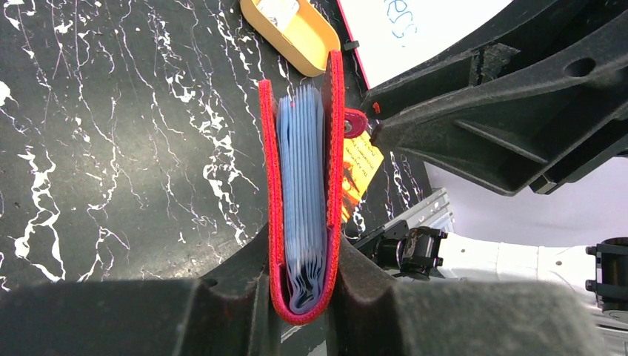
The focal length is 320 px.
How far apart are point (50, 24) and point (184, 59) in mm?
150

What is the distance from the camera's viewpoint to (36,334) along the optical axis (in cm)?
3.0

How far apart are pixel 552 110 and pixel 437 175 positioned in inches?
27.97

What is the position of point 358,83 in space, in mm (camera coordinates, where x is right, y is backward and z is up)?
(107, -677, 206)

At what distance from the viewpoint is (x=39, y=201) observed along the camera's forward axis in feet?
1.11

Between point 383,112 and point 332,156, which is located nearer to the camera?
point 332,156

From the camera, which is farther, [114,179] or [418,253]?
[418,253]

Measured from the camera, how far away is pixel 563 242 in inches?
26.18

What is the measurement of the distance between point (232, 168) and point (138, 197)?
0.14 meters

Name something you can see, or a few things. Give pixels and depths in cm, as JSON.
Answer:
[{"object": "dark-red leather folding card holder", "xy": [335, 111], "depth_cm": 9.2}]

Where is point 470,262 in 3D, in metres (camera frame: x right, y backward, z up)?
(0.252, -0.493, -0.127)

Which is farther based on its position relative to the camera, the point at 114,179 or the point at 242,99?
the point at 242,99

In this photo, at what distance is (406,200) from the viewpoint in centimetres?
73.6

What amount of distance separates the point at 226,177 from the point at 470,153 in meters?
0.38

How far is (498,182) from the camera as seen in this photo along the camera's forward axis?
0.16 m

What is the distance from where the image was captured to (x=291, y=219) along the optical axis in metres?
0.09

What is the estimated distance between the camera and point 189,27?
0.47 m

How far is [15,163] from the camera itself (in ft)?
1.09
